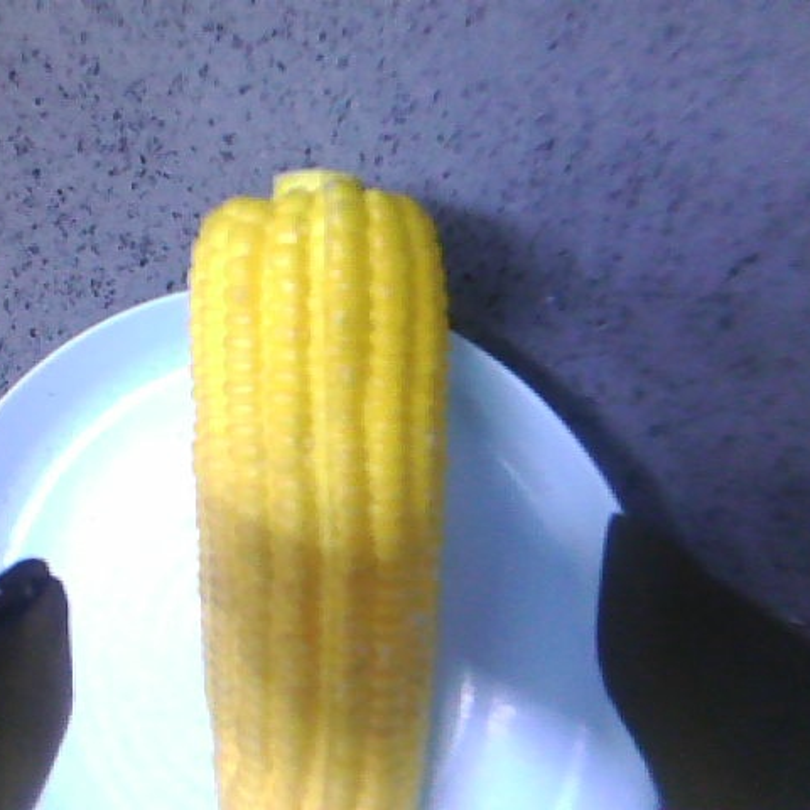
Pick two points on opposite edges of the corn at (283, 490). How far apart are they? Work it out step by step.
True span ≈ 4.7 cm
Edge pixels: (198, 490), (441, 490)
Span in pixels = 441 - 198 = 243 px
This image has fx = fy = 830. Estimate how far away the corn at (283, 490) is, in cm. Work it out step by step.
Depth = focal length * true span / span in pixels = 830 * 4.7 / 243 = 16.1 cm
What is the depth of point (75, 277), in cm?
23.4
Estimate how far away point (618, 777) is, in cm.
17.5
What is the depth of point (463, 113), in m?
0.210
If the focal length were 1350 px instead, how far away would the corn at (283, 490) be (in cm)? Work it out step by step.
Depth = focal length * true span / span in pixels = 1350 * 4.7 / 243 = 26.1 cm
